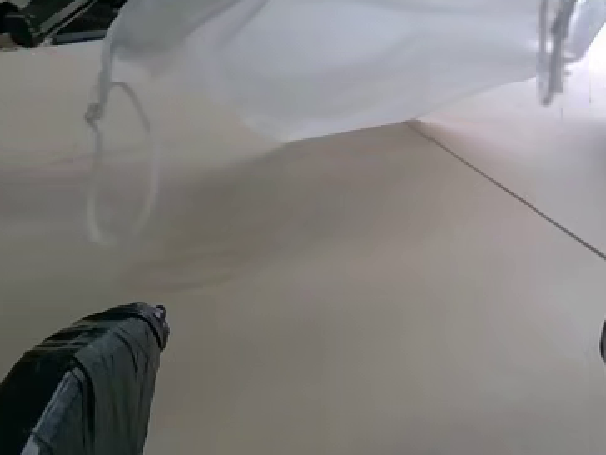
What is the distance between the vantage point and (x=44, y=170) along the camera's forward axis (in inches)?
15.44

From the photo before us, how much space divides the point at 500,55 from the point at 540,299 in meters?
0.167

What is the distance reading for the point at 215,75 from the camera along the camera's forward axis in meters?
0.337

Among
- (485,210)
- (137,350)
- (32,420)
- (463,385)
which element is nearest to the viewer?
(32,420)

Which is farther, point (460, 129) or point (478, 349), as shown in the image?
point (460, 129)

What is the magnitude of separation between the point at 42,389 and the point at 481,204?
288 millimetres

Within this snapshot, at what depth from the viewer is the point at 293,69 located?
1.141 ft

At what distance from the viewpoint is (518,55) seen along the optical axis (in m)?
0.372

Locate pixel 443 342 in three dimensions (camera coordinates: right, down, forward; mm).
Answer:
(52, 42, 239)

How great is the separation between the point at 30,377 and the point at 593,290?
240mm

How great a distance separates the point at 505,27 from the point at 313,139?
5.03 inches

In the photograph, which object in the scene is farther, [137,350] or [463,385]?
[463,385]

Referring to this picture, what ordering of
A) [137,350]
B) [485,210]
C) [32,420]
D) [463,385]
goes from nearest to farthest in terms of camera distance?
[32,420]
[137,350]
[463,385]
[485,210]

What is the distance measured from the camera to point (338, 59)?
0.351 metres

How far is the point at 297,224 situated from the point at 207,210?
0.049 meters

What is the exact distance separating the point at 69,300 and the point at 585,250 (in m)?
0.223

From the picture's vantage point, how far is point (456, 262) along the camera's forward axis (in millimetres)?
285

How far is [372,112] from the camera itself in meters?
0.386

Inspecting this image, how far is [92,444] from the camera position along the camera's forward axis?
0.234 feet

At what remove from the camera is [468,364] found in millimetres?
228

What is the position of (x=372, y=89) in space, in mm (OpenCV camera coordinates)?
(38, -76, 370)

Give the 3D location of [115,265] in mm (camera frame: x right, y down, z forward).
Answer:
(-84, 17, 297)

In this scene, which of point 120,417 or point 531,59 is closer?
point 120,417
